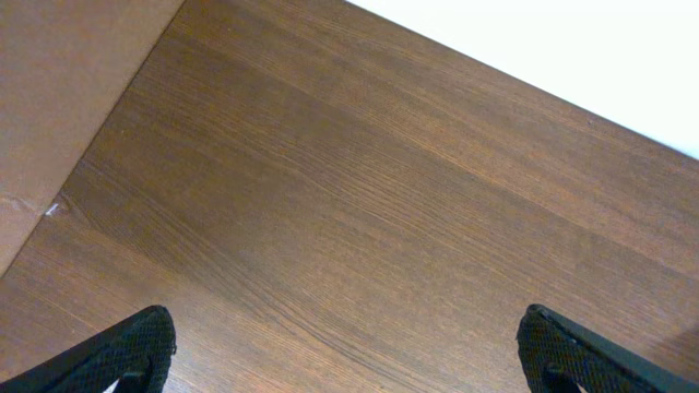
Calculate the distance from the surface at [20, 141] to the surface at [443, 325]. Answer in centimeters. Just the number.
58.3
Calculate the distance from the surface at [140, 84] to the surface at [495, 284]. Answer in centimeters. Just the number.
52.4
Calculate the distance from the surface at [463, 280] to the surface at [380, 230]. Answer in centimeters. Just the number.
11.6
